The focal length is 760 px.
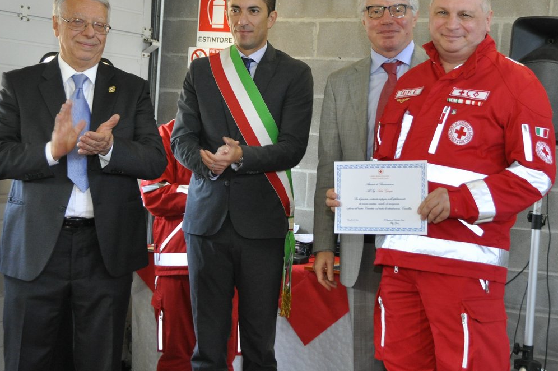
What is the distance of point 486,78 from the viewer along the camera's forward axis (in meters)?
2.50

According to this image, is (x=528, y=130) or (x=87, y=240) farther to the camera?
(x=87, y=240)

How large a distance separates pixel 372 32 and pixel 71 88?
122 centimetres

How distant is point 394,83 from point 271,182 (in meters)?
0.65

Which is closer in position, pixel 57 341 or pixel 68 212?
pixel 68 212

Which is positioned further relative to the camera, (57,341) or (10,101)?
(57,341)

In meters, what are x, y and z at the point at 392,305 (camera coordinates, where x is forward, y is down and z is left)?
(2.59, 0.41, -0.39)

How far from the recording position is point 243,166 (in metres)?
2.96

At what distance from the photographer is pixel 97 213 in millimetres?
2873

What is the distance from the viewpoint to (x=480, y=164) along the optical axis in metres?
2.47

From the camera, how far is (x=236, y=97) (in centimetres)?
310

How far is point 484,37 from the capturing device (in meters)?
2.58

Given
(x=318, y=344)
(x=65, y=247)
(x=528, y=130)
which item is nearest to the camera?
(x=528, y=130)

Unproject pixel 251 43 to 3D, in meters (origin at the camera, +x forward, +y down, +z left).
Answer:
(3.14, -0.58, 0.11)

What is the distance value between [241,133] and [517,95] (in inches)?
44.6

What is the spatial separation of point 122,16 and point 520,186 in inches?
118

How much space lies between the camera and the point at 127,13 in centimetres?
466

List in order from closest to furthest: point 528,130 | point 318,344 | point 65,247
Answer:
point 528,130, point 65,247, point 318,344

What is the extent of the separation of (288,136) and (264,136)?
101 millimetres

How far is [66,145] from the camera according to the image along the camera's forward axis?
2.73 metres

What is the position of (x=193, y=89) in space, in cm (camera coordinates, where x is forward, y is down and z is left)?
(318, -40, 36)

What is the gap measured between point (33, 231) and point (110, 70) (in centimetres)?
70

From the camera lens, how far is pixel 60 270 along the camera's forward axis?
2862 mm
